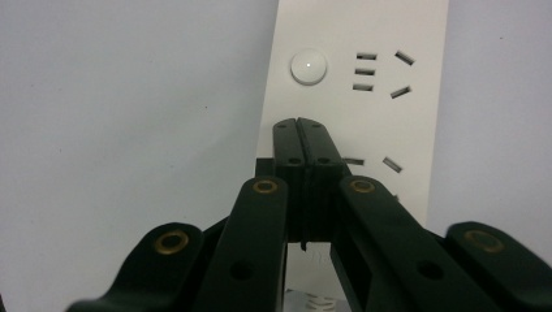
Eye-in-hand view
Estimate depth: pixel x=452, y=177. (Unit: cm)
13.5 cm
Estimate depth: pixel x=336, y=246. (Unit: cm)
8.1 cm
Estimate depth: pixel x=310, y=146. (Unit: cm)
8.7 cm
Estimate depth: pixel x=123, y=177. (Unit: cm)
16.3 cm
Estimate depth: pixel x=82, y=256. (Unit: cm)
16.1 cm
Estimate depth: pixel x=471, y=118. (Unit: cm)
13.6 cm
